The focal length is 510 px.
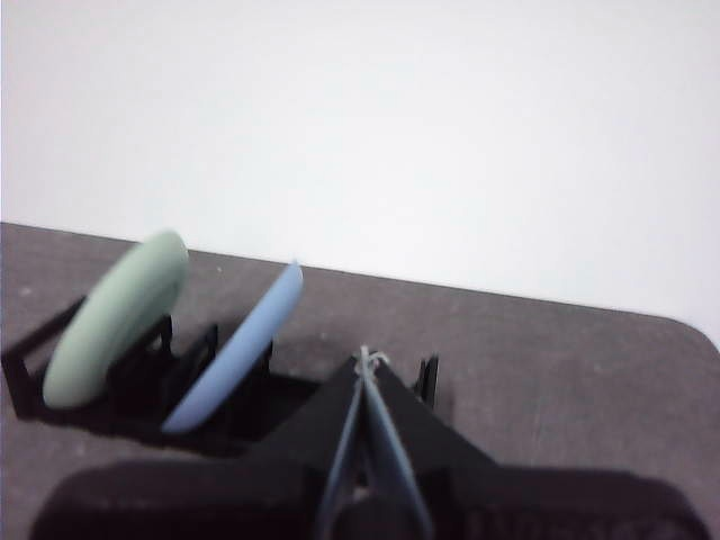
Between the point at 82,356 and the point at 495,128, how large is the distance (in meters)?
0.560

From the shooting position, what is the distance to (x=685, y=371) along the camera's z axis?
0.658 metres

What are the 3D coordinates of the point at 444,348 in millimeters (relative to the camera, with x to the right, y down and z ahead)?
(99, 105, 665)

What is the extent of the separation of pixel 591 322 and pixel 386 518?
0.731 metres

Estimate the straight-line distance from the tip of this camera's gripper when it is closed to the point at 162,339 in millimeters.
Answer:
481

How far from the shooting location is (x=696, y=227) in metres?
0.712

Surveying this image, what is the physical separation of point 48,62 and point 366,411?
86.7 cm

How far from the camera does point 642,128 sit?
2.193ft

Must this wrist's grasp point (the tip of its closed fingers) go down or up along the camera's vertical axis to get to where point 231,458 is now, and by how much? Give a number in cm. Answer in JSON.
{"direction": "down", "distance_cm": 15.1}

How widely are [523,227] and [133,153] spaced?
0.614m

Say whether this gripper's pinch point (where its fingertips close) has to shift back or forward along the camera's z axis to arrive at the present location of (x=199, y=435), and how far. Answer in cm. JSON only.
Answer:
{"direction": "forward", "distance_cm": 34.0}

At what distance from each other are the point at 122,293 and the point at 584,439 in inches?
18.80

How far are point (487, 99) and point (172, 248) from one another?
1.474 ft

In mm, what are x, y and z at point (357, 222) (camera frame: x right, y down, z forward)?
(-19, -73, 794)

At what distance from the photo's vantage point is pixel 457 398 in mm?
579

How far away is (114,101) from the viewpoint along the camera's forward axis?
769 millimetres

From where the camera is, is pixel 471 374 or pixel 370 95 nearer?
pixel 471 374

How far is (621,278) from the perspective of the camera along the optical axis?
76.2 centimetres

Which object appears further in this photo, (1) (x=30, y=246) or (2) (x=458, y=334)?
(1) (x=30, y=246)

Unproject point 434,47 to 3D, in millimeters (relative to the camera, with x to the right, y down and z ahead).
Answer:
(86, -289, 667)

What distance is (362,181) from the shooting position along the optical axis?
2.499 ft

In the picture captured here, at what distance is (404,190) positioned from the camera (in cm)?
75.8

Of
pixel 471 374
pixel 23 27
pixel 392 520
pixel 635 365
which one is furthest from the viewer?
pixel 23 27

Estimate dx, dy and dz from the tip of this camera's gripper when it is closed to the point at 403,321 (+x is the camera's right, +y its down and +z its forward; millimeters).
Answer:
(48, 48, 579)

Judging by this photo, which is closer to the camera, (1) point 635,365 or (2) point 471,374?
(2) point 471,374

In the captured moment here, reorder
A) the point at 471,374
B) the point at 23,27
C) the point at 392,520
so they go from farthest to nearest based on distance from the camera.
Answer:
the point at 23,27, the point at 471,374, the point at 392,520

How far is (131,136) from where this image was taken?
79.1cm
